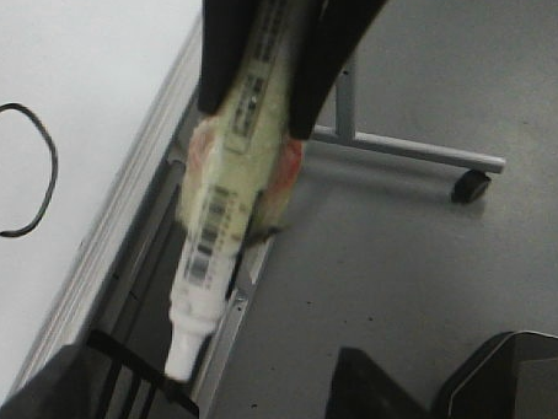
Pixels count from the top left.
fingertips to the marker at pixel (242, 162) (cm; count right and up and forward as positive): 0.8, 3.5, 3.6
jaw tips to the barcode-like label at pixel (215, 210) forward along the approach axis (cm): 3.5
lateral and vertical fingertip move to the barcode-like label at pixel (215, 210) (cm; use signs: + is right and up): 0.2, 2.4
